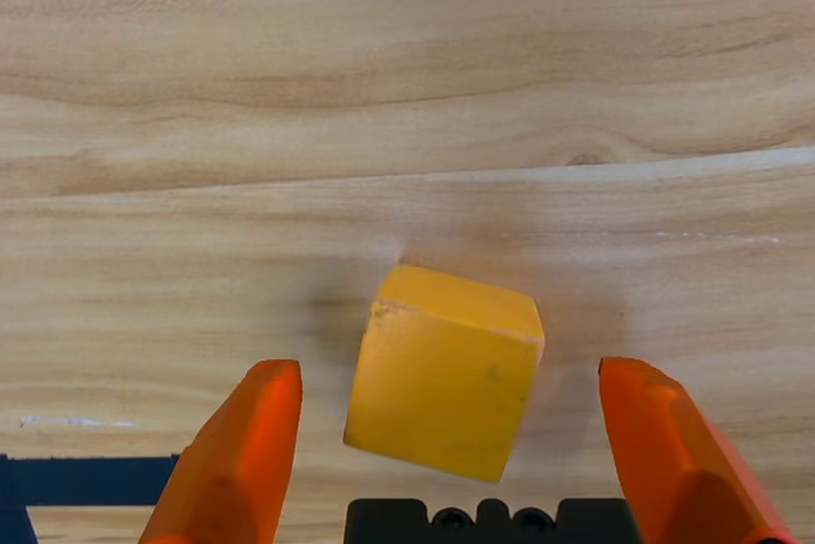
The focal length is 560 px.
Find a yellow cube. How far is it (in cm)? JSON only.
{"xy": [446, 372], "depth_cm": 12.7}
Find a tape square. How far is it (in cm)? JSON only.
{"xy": [19, 486], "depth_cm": 20.0}
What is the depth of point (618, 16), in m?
0.13
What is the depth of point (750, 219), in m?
0.15
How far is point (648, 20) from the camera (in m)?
0.13
